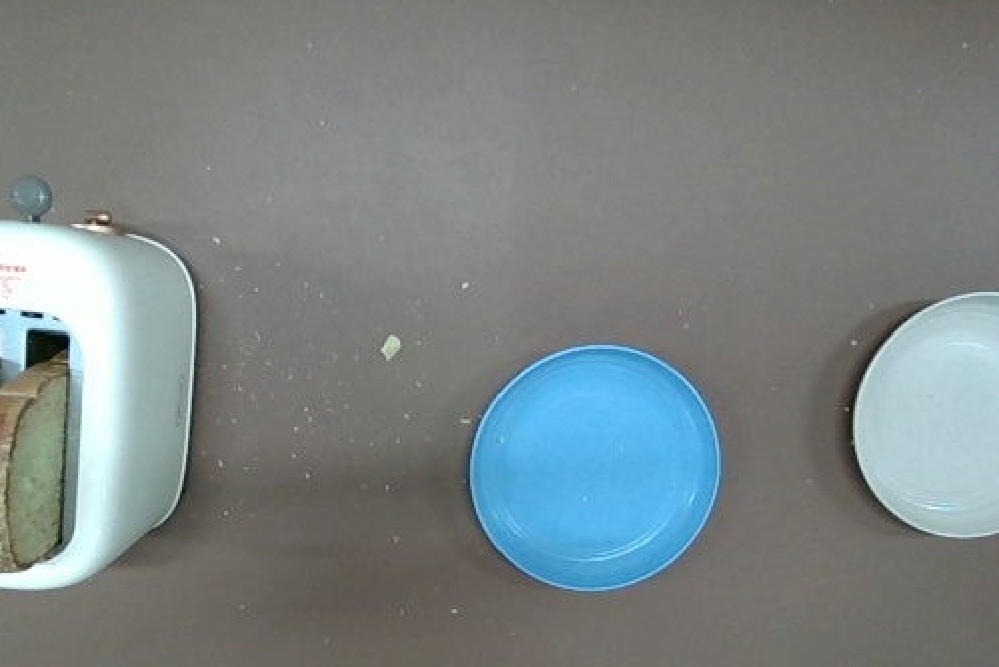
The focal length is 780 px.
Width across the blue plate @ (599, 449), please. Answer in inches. 7.8
